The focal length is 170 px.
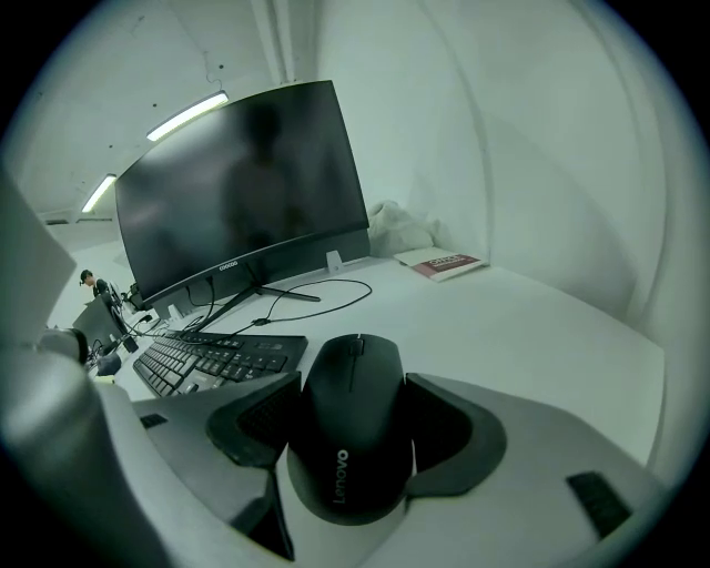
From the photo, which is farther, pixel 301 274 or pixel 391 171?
pixel 391 171

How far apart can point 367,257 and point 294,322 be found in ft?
1.040

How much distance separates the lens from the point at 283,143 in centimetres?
24.9

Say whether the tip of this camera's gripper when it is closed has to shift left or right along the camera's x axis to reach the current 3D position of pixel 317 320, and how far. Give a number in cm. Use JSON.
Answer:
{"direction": "left", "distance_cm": 4.9}

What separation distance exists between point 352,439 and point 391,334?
129 millimetres

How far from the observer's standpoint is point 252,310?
32.4 cm

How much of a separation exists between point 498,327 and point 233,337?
1.080 ft

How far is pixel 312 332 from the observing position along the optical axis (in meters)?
0.220

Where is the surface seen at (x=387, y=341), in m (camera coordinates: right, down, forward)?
(0.023, 0.039, 0.116)

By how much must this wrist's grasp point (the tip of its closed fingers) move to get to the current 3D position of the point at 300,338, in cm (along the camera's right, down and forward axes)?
(-5.5, 0.5, 7.2)

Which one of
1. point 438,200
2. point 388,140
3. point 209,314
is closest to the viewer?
point 209,314

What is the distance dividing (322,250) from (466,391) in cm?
42.5

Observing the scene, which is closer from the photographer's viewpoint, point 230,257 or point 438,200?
point 230,257

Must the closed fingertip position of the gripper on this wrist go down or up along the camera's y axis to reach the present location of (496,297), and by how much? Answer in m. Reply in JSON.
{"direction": "up", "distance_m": 0.038}

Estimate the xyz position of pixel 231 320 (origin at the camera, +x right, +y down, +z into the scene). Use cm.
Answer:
(-25.9, 6.9, 30.1)

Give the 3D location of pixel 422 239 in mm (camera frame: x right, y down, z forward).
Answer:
(195, -140, 462)

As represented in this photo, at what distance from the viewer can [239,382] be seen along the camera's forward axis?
0.437 feet

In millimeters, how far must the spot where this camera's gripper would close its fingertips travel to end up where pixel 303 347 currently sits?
83

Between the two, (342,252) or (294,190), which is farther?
(342,252)

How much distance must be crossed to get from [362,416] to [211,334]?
0.269 metres

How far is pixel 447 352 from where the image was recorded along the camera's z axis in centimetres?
14.4

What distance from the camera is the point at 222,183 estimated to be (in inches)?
9.56

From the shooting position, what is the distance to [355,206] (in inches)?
12.55

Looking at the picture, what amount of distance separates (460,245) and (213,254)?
56.6cm

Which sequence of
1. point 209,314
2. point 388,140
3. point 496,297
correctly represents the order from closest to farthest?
point 496,297 → point 209,314 → point 388,140

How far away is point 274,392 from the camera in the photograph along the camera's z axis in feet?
0.237

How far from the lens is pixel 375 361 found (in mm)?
101
